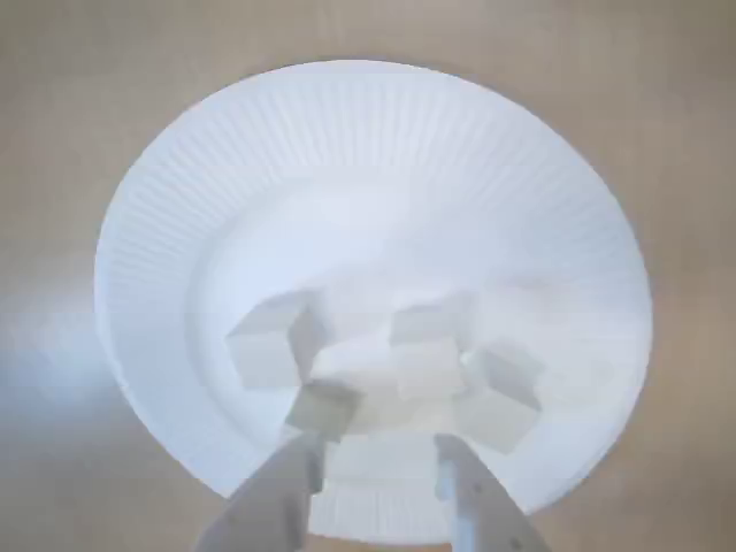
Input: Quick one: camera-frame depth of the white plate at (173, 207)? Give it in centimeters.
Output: From where the picture was taken, the white plate at (173, 207) is about 13.4 centimeters away.
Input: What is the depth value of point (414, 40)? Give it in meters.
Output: Point (414, 40) is at a depth of 0.113 meters.
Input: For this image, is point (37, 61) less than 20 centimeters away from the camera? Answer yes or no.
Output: yes
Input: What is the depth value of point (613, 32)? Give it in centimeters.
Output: The estimated depth of point (613, 32) from the camera is 10.7 centimeters.
